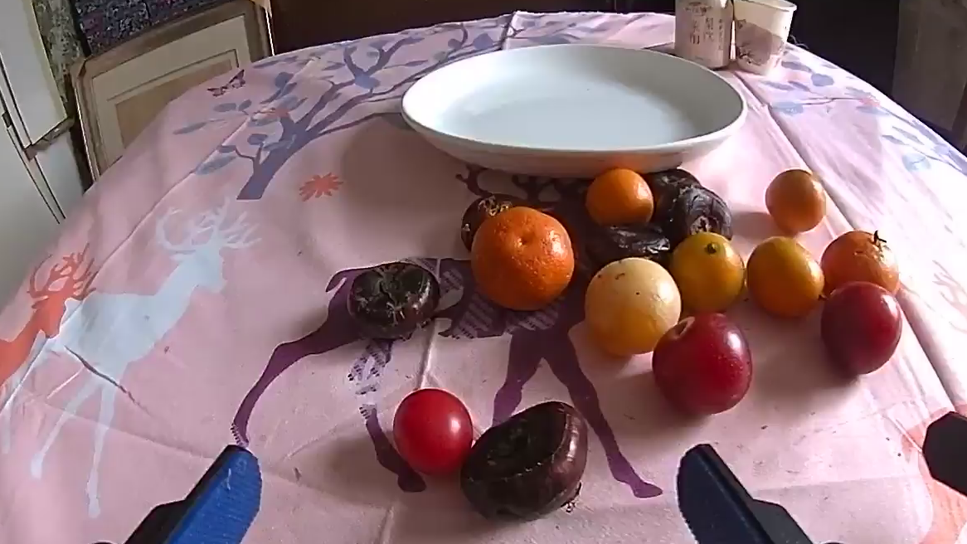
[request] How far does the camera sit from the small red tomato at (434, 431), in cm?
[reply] It's 16.9 centimetres away.
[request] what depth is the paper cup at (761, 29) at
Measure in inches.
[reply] The depth is 16.1 inches.
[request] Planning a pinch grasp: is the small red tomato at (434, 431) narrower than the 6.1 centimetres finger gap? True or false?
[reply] true
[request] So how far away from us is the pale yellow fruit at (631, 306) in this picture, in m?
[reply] I'd estimate 0.193 metres.
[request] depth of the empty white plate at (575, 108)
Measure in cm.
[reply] That's 38.7 centimetres.
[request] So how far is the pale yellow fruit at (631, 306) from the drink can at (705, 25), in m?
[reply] They're about 0.422 metres apart.
